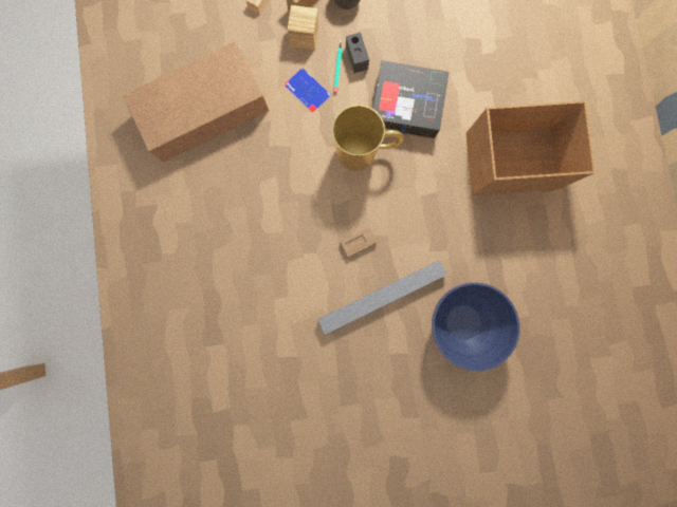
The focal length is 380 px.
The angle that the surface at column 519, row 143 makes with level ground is 0 degrees.
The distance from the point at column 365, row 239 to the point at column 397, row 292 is 0.120 meters.
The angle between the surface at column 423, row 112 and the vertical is 90 degrees.
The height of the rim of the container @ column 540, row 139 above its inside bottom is 0.108 meters.
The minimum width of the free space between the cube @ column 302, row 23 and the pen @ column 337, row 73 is 0.047 meters.
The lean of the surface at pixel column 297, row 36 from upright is 2 degrees.
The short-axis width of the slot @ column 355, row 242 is 0.017 meters.
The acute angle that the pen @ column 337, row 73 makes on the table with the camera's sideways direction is 84 degrees.
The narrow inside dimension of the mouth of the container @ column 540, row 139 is 0.125 meters.
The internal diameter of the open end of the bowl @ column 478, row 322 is 0.148 meters.
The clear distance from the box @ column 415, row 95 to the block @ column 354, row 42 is 0.023 meters.
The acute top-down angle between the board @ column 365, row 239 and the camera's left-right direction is 26 degrees.
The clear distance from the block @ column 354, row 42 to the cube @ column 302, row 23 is 0.062 meters.
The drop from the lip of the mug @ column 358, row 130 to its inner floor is 0.102 meters.
